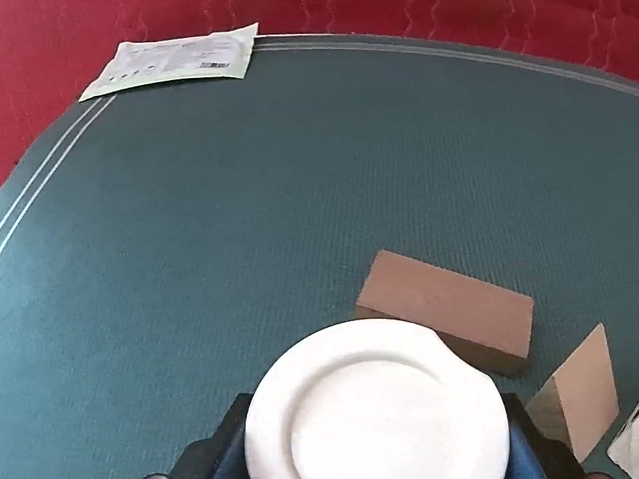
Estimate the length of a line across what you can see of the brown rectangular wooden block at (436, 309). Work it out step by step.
True span ≈ 5.9 cm
Endpoints: (363, 285), (529, 340)
Span in the image = √((529 − 363)² + (340 − 285)²) = 175 px
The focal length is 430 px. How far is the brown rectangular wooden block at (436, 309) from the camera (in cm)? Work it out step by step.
Distance = focal length × true span / span in the image = 430 × 5.9 / 175 = 14.5 cm
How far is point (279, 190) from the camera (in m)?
0.20
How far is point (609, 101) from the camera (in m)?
0.32
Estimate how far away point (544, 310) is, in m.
0.16
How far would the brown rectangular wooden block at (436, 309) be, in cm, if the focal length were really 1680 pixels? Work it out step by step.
Distance = focal length × true span / span in the image = 1680 × 5.9 / 175 = 56.6 cm
